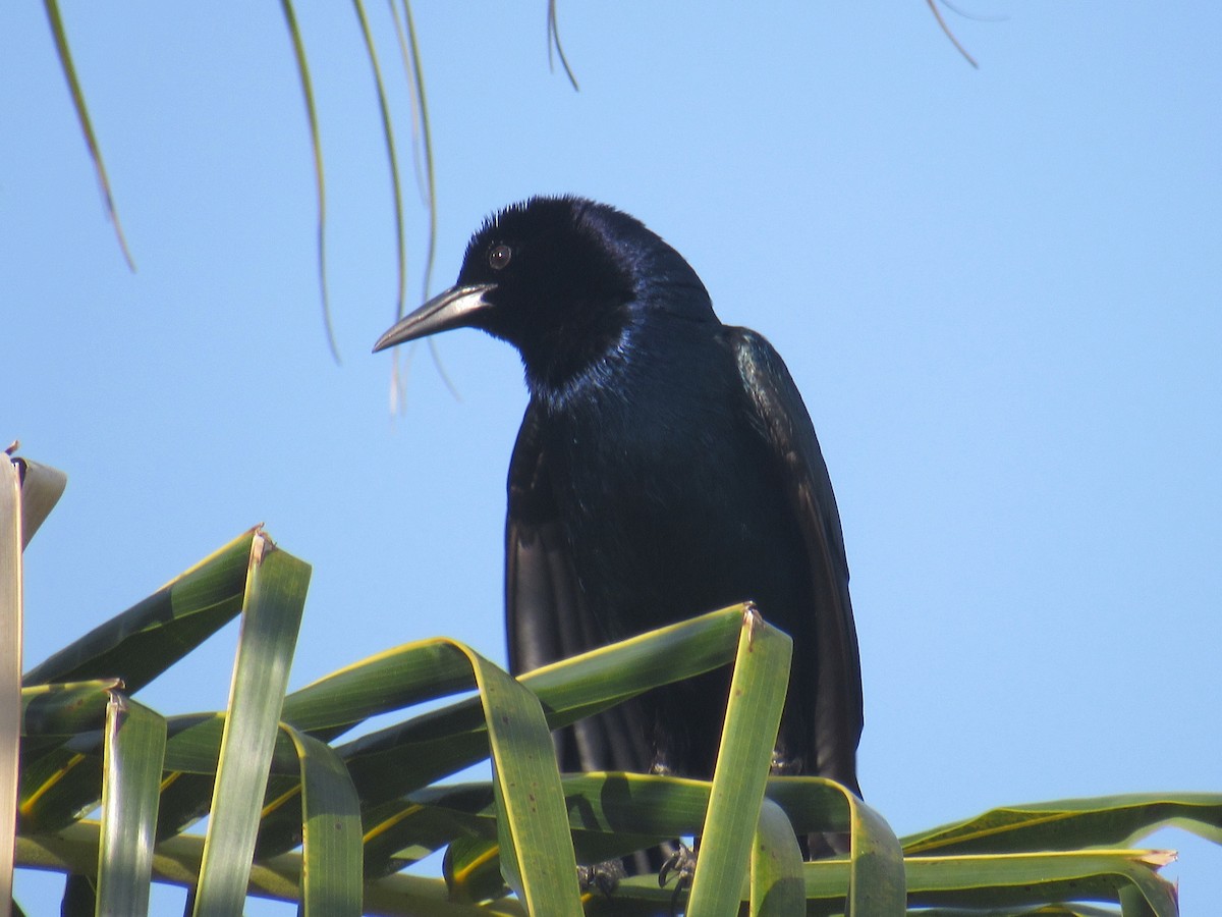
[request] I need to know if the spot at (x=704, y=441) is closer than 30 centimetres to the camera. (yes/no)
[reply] No.
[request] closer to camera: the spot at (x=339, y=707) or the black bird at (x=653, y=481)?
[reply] The spot at (x=339, y=707).
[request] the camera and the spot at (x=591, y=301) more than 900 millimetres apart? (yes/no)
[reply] No.
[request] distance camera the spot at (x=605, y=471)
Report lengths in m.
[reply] 0.603 metres.
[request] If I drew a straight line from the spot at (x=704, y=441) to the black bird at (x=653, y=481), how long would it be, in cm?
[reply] 1.9 centimetres.
